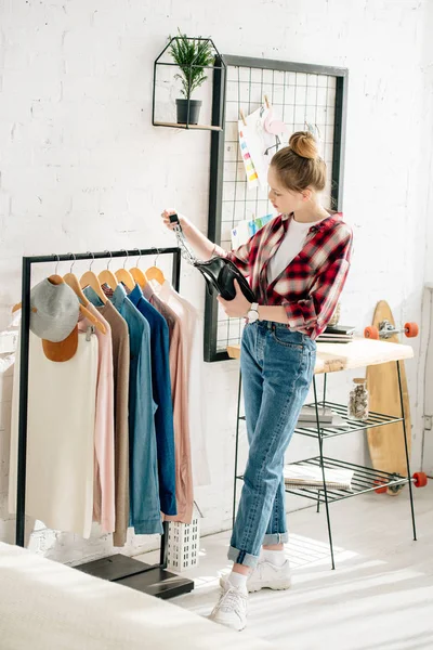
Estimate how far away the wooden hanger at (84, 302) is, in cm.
294.7
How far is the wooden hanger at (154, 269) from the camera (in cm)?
331.8
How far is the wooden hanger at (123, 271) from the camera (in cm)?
318.9
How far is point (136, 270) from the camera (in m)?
3.232
